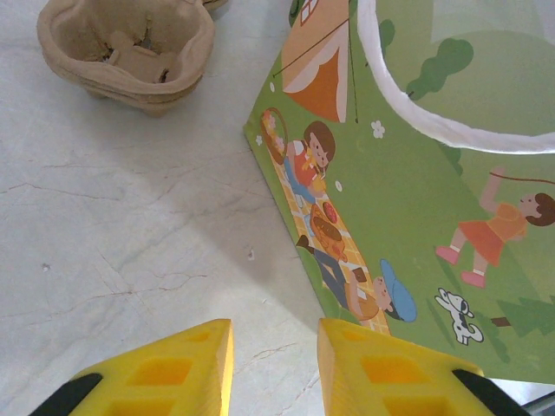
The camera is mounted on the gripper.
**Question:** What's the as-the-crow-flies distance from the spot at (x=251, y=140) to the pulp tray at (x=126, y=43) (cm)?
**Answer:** Around 12.8 cm, point to point.

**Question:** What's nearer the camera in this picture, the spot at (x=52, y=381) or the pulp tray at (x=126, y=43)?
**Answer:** It's the spot at (x=52, y=381).

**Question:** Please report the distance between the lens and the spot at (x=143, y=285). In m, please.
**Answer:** Around 0.231 m.

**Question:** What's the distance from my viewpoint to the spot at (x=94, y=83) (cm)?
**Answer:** It's about 21.6 cm away.

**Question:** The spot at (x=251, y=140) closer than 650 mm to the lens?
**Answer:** yes

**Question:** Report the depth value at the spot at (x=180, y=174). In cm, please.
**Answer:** Roughly 26.7 cm.

